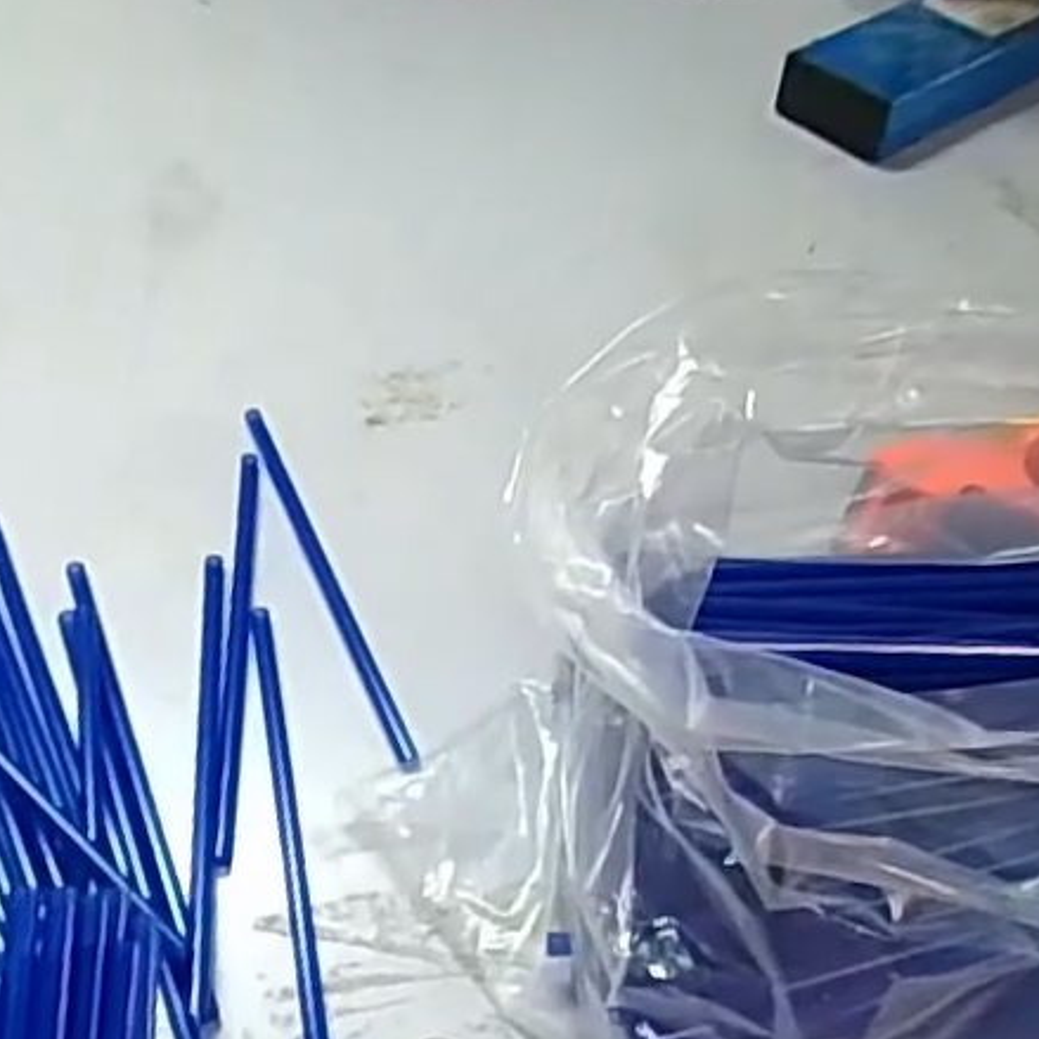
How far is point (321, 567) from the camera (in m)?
0.597
